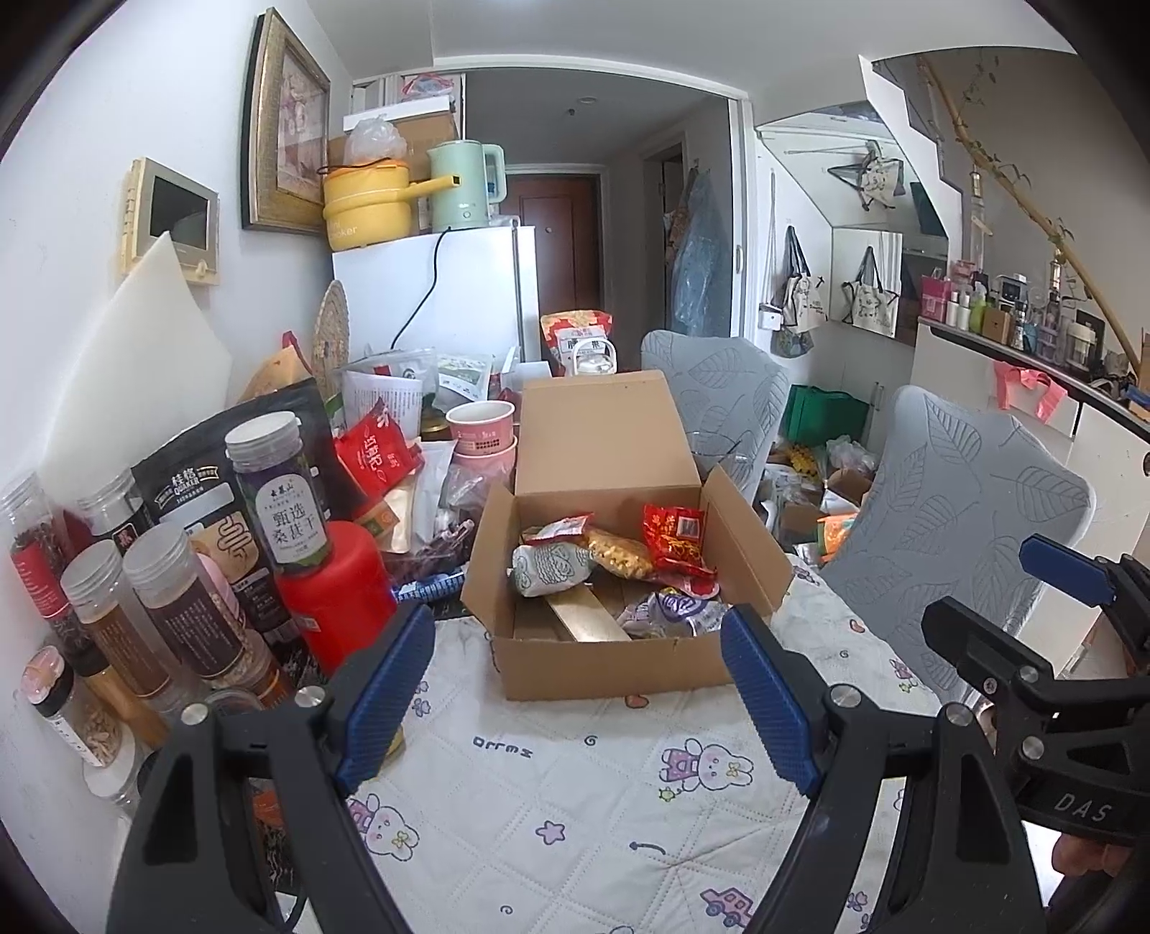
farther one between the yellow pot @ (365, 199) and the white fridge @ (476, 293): the white fridge
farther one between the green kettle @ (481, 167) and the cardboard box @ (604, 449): the green kettle
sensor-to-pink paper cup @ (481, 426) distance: 51.0 centimetres
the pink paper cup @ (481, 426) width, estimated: 7.6 centimetres
